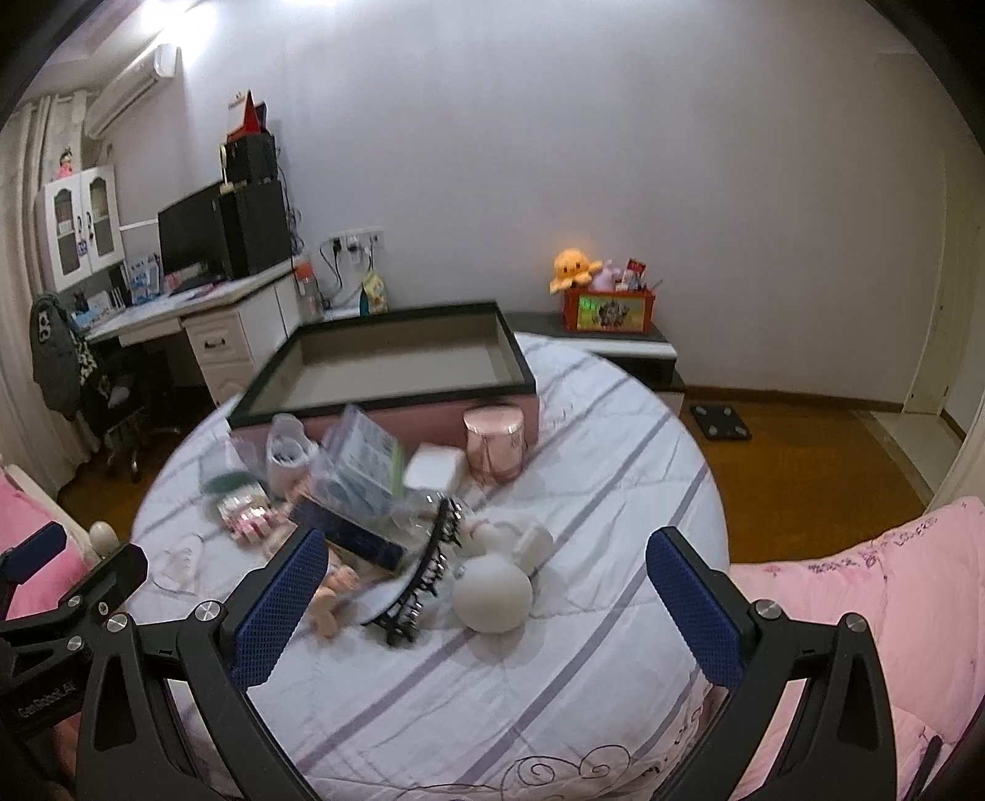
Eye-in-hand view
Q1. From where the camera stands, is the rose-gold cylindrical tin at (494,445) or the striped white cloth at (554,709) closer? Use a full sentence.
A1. From the camera's viewpoint, the closer of the rose-gold cylindrical tin at (494,445) and the striped white cloth at (554,709) is the striped white cloth.

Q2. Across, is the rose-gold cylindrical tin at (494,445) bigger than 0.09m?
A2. no

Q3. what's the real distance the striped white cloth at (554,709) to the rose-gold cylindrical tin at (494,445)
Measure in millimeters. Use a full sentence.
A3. The distance from the striped white cloth at (554,709) to the rose-gold cylindrical tin at (494,445) is 185mm.

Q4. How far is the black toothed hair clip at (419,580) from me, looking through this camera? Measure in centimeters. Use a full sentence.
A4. Seen from the camera, the black toothed hair clip at (419,580) lies at a depth of 20.0cm.

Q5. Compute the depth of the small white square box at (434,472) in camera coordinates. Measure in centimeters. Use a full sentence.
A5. The small white square box at (434,472) is at a depth of 28.4cm.

